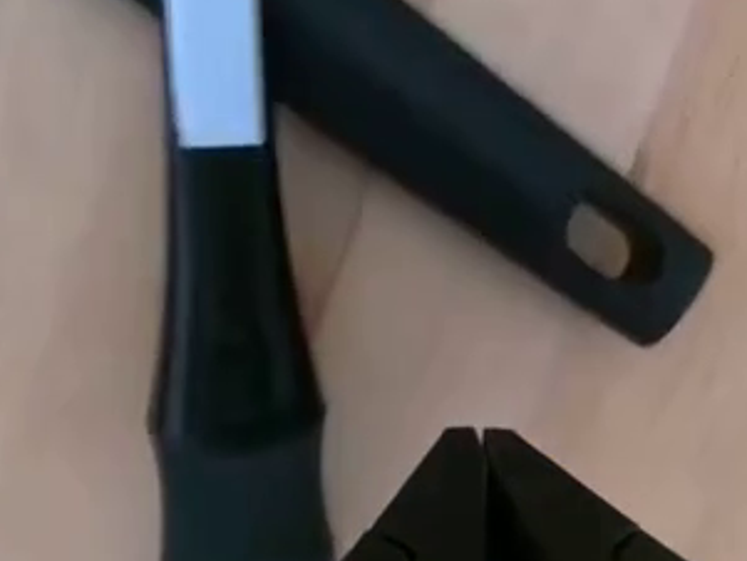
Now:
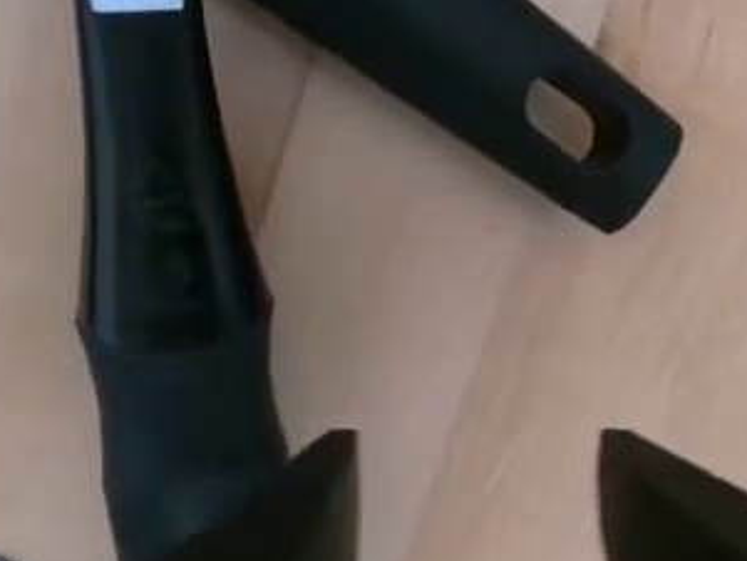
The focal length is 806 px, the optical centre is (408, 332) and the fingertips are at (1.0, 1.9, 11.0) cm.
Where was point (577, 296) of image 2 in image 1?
[611, 402]
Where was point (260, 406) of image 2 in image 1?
[312, 506]
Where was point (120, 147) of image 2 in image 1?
[197, 268]
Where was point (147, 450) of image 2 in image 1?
[204, 542]
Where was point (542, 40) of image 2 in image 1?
[579, 167]
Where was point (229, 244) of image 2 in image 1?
[289, 355]
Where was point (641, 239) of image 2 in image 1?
[674, 352]
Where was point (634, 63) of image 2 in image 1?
[668, 184]
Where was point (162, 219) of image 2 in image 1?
[230, 333]
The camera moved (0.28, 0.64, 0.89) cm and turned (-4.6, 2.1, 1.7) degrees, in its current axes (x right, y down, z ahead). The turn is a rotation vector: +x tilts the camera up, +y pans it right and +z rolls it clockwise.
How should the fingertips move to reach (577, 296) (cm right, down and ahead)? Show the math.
Same point in image 1: (611, 402)
Lens distortion: small
With the camera's turn undone = (611, 402) rotated by (4.6, -2.1, -1.7) degrees = (580, 331)
Parallax in y = 331 − 296 = 35 px
Pixels from centre = 331 − 332 = -1 px
Depth = (focal length × move down − pixels from centre × move ahead) ÷ parallax = (806 × 0.64 − (-1) × 0.89) ÷ 35 = (515.84 − (-0.89)) ÷ 35 = 516.73 ÷ 35 = 14.8 cm
Right of the camera = (x − centre x) × depth ÷ focal length = (577 − 408) × 14.8 ÷ 806 = 3.1 cm
Down from the camera = (y − centre y) × depth ÷ focal length = (296 − 332) × 14.8 ÷ 806 = -0.7 cm
From the fingertips = (right, down, depth) − fingertips = (3.1, -0.7, 14.8) − (1.0, 1.9, 11.0) = (2.1, -2.6, 3.8) cm
Between the fingers? no
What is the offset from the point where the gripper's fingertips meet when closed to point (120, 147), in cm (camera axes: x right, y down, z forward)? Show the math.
Same point in image 1: (197, 268)
Lens distortion: small
With the camera's turn undone = (197, 268) rotated by (4.6, -2.1, -1.7) degrees = (160, 208)
Parallax in y = 208 − 147 = 61 px
Pixels from centre = 208 − 332 = -124 px
Depth = (focal length × move down − pixels from centre × move ahead) ÷ parallax = (806 × 0.64 − (-124) × 0.89) ÷ 61 = (515.84 − (-110.36)) ÷ 61 = 626.2 ÷ 61 = 10.3 cm
Right of the camera = (x − centre x) × depth ÷ focal length = (120 − 408) × 10.3 ÷ 806 = -3.7 cm
Down from the camera = (y − centre y) × depth ÷ focal length = (147 − 332) × 10.3 ÷ 806 = -2.4 cm
From the fingertips = (right, down, depth) − fingertips = (-3.7, -2.4, 10.3) − (1.0, 1.9, 11.0) = (-4.7, -4.3, -0.7) cm
Between the fingers? no
